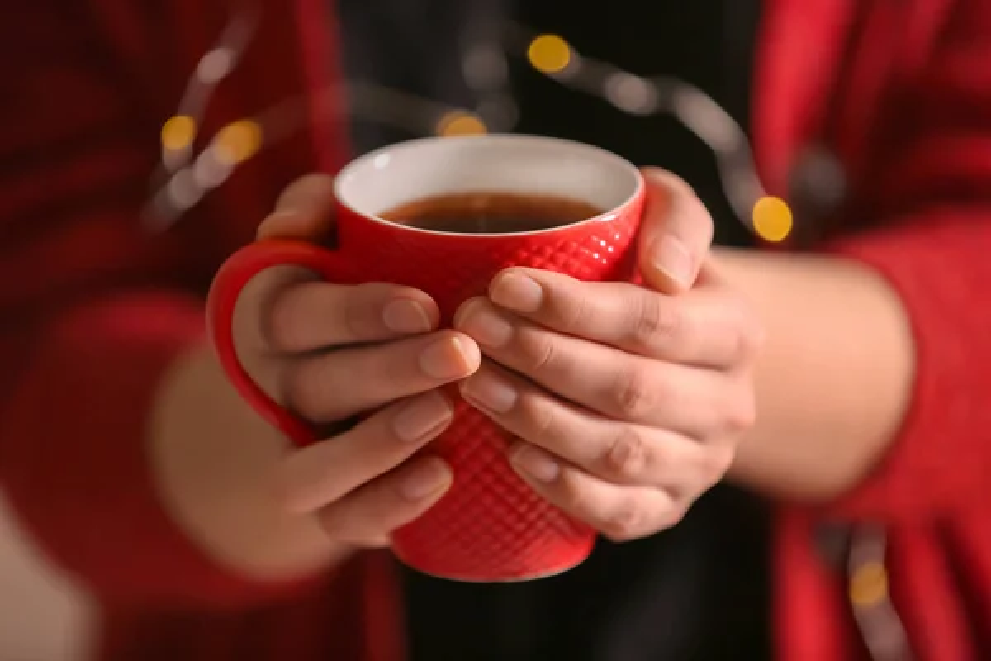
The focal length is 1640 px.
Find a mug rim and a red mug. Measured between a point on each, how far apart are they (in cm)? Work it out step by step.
Mug rim: at (489, 137), depth: about 49.0 cm
Red mug: at (456, 275), depth: about 43.0 cm
Difference across the image: about 4.4 cm
Depth difference = 49.0 - 43.0 = 6.0 cm
Total distance = sqrt(difference across the image^2 + depth difference^2) = sqrt(4.4^2 + 6.0^2) = 7.4 cm
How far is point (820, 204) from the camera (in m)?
0.673
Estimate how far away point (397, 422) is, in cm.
44.2
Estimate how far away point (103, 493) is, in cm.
62.5
